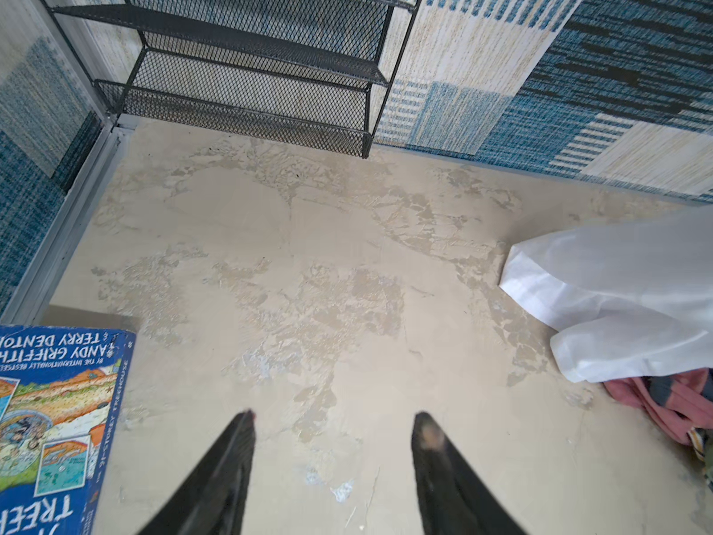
Along the viewing direction, how far away is the spot at pixel (x=420, y=396)? (in centimetres)
Answer: 37.3 cm
What's the camera depth reading for the spot at pixel (x=332, y=314)? (in centimetres)
Answer: 38.9 cm
Tell me the distance from the camera to the spot at pixel (x=333, y=243). (in centimetres)
Answer: 42.9 cm
Depth ordering question: the spot at pixel (x=575, y=325) in front of the spot at pixel (x=49, y=351) relative to the camera? (yes/no)
Answer: no
Compare the spot at pixel (x=222, y=178) with the spot at pixel (x=120, y=323): which one is closer to the camera?
Answer: the spot at pixel (x=120, y=323)
Based on this photo, what's the distance between the spot at pixel (x=49, y=351) and the spot at pixel (x=120, y=323)? (in centimetres)
Answer: 6.4 cm
How far apart are the spot at pixel (x=333, y=243) and the spot at pixel (x=420, y=396) in real space, point to point? (in centimetres)
Answer: 21.6 cm
For the log: distance between the spot at pixel (x=575, y=325) and the spot at pixel (x=222, y=178)? (in centimetres)
Answer: 52.5 cm
